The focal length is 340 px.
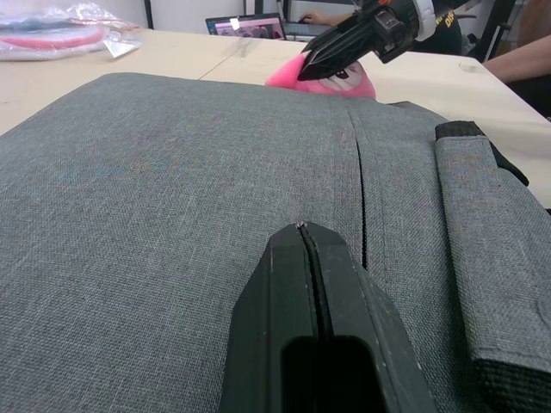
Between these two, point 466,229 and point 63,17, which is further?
point 63,17

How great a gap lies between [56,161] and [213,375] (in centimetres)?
11.6

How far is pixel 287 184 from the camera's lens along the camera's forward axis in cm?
12.3

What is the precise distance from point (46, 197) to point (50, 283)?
0.137 ft

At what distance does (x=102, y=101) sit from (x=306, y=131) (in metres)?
0.120

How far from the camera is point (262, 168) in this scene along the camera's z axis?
0.132 m

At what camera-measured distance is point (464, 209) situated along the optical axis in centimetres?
11.3

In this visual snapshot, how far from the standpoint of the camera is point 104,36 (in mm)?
530

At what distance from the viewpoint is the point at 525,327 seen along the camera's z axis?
0.075 m

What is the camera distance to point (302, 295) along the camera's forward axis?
0.064 meters

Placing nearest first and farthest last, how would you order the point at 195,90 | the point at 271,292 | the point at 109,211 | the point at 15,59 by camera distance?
1. the point at 271,292
2. the point at 109,211
3. the point at 195,90
4. the point at 15,59

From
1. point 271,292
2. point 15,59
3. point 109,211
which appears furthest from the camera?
point 15,59

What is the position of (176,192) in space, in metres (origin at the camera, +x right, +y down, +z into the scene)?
(-0.034, -0.005, 0.121)

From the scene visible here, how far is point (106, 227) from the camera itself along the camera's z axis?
4.26 inches

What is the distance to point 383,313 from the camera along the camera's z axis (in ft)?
0.208

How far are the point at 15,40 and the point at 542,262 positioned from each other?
2.010ft

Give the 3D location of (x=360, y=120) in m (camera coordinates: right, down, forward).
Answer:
(0.046, -0.046, 0.179)

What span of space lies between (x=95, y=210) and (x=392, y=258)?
9.8 cm

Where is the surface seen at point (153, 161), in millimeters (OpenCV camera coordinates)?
(-48, -18, 135)

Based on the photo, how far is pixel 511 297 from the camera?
0.081 metres

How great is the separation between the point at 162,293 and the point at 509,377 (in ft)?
0.268

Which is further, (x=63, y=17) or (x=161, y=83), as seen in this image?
(x=63, y=17)

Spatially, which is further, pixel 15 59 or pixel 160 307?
pixel 15 59
